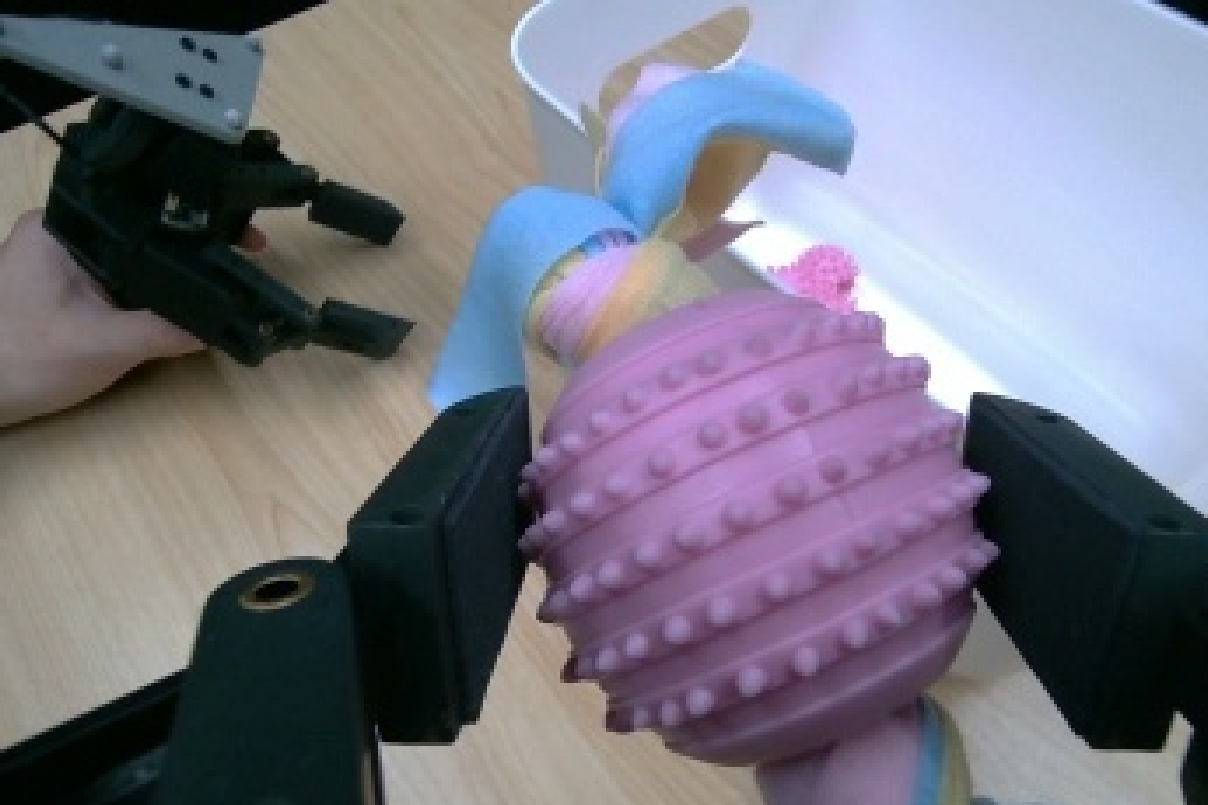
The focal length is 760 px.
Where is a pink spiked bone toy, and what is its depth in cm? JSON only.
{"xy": [761, 551], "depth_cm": 7.4}
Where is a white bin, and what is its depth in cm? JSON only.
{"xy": [1125, 211], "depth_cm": 29.5}
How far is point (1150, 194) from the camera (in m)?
0.28
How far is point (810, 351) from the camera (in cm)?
8.2
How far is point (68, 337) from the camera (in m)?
0.30
